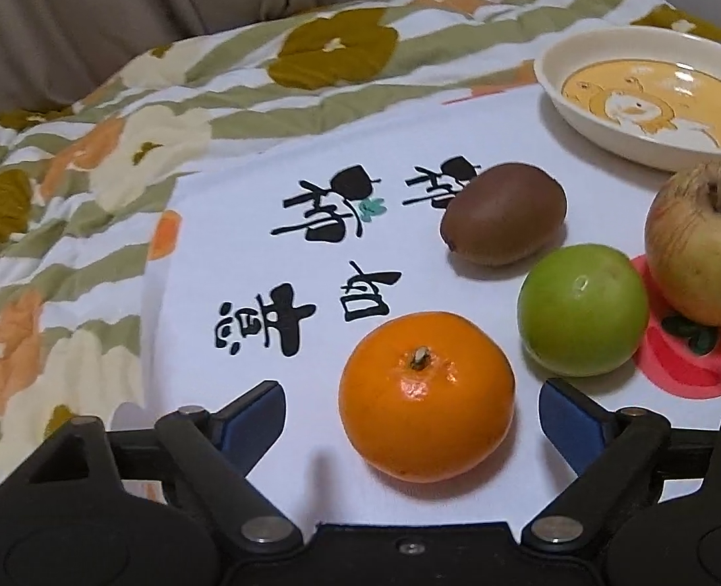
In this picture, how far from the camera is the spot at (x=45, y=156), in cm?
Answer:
90 cm.
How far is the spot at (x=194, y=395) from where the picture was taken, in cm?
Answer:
22 cm.
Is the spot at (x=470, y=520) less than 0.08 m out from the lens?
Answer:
Nope.
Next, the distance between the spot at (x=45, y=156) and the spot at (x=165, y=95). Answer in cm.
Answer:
32 cm.
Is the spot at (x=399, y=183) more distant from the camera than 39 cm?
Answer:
Nope.
